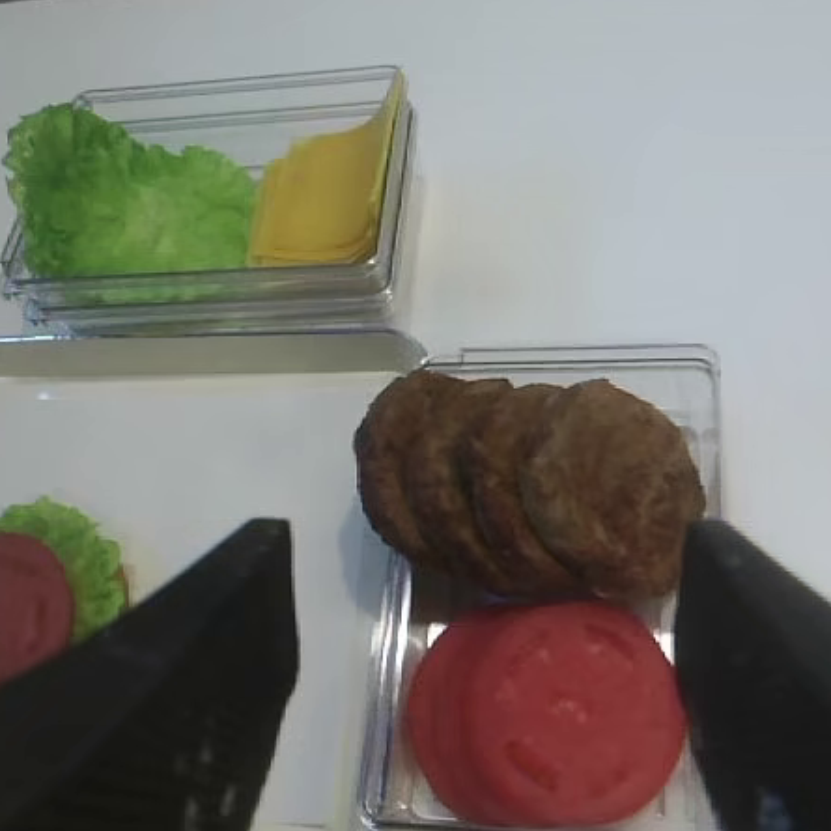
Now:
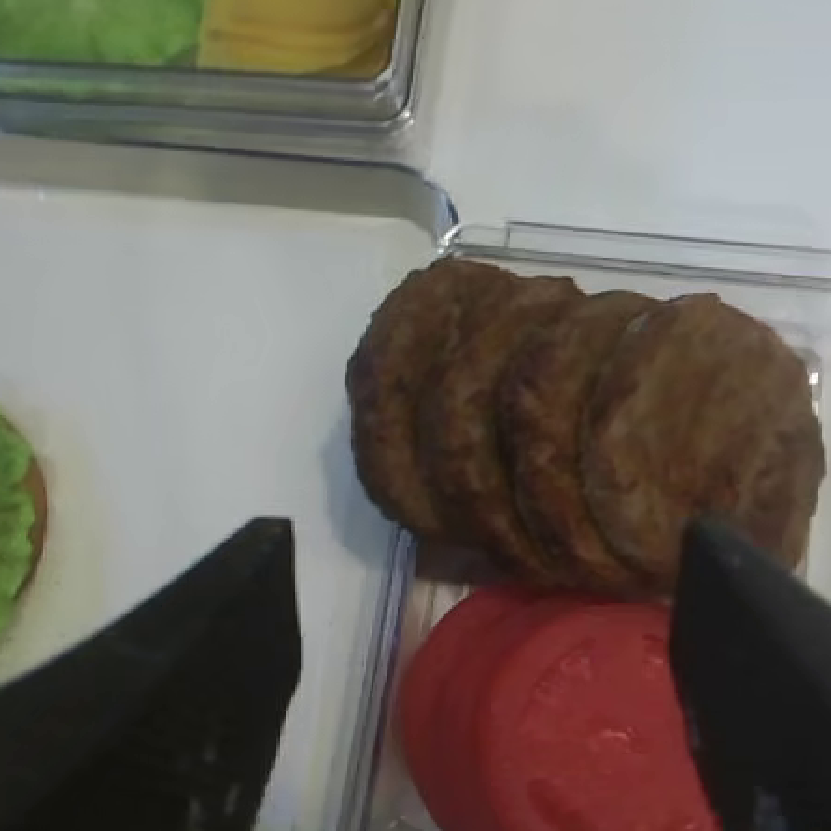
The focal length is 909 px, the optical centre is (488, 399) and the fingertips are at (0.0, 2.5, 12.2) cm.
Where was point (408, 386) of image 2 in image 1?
[396, 446]
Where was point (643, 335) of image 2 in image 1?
[556, 403]
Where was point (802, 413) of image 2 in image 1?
[681, 461]
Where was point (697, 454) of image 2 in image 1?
[603, 484]
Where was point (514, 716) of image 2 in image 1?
[491, 695]
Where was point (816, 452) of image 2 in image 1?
[696, 489]
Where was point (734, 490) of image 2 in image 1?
[635, 510]
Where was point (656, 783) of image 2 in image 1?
[604, 737]
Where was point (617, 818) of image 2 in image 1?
[575, 767]
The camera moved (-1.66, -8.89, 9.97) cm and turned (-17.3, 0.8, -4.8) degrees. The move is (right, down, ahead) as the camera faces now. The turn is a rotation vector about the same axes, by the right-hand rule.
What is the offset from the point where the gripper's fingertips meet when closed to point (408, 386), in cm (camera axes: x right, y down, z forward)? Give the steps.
Same point in image 1: (396, 446)
Lens distortion: small
With the camera's turn undone = (396, 446) rotated by (17.3, -0.8, 4.8) degrees = (388, 158)
Shift in y = 158 - 386 = -228 px
Pixels from centre = 158 - 399 = -241 px
Depth = (focal length · move down - pixels from centre · move ahead) / shift = (909 · (-8.89) - (-241) · 9.97) / (-228) = (-8081.01 - (-2402.77)) / (-228) = -5678.24 / (-228) = 24.9 cm
Right of the camera = (x - centre x) · depth / focal length = (408 - 488) · 24.9 / 909 = -2.2 cm
Down from the camera = (y - centre y) · depth / focal length = (386 - 399) · 24.9 / 909 = -0.4 cm
From the fingertips = (right, down, depth) - fingertips = (-2.2, -0.4, 24.9) - (0.0, 2.5, 12.2) = (-2.2, -2.9, 12.7) cm
Would the fingertips close on that exact spot? no
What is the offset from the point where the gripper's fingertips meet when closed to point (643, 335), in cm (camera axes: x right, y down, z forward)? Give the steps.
Same point in image 1: (556, 403)
Lens distortion: small
With the camera's turn undone = (556, 403) rotated by (17.3, -0.8, 4.8) degrees = (557, 126)
Shift in y = 126 - 335 = -209 px
Pixels from centre = 126 - 399 = -273 px
Depth = (focal length · move down - pixels from centre · move ahead) / shift = (909 · (-8.89) - (-273) · 9.97) / (-209) = (-8081.01 - (-2721.81)) / (-209) = -5359.2 / (-209) = 25.6 cm
Right of the camera = (x - centre x) · depth / focal length = (643 - 488) · 25.6 / 909 = 4.4 cm
Down from the camera = (y - centre y) · depth / focal length = (335 - 399) · 25.6 / 909 = -1.8 cm
From the fingertips = (right, down, depth) - fingertips = (4.4, -1.8, 25.6) - (0.0, 2.5, 12.2) = (4.4, -4.3, 13.4) cm
Would the fingertips close on that exact spot? no
